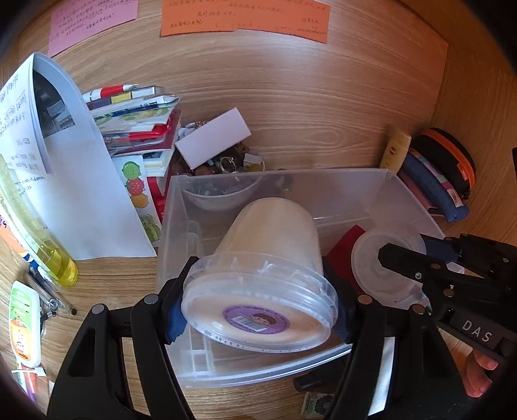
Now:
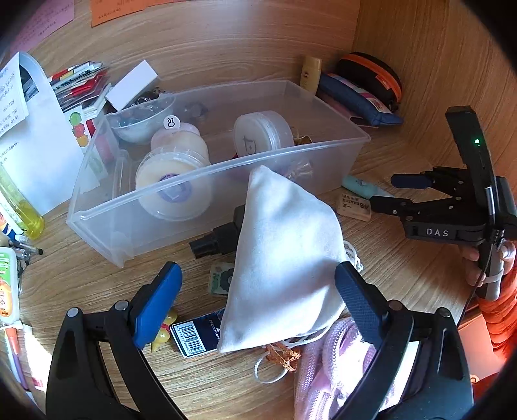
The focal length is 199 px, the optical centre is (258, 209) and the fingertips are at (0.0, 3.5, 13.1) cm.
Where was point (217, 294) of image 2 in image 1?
[310, 417]
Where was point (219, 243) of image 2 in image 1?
[326, 380]
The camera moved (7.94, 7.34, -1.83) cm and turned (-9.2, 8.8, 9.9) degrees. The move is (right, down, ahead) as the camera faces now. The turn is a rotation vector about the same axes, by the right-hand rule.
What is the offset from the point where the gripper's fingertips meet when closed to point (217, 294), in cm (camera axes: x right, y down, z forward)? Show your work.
Match in image 1: (310, 417)
Lens distortion: too large to triangulate
Depth by eye ≈ 13.3 cm
Right of the camera ≈ -3.0 cm
Down from the camera ≈ 6.2 cm
Offset = (right, down, depth) − fingertips = (-3.0, 6.2, 13.3) − (0.0, 3.5, 13.1) = (-3.0, 2.7, 0.2) cm
Between the fingers? no
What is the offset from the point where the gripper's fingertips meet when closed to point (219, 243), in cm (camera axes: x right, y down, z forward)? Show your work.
Match in image 1: (326, 380)
Lens distortion: too large to triangulate
Depth by eye ≈ 14.2 cm
Right of the camera = (x − centre x) × depth / focal length = (219 − 258) × 14.2 / 199 = -2.8 cm
Down from the camera = (y − centre y) × depth / focal length = (243 − 209) × 14.2 / 199 = 2.4 cm
Offset = (right, down, depth) − fingertips = (-2.8, 2.4, 14.2) − (0.0, 3.5, 13.1) = (-2.8, -1.1, 1.1) cm
Between the fingers? maybe
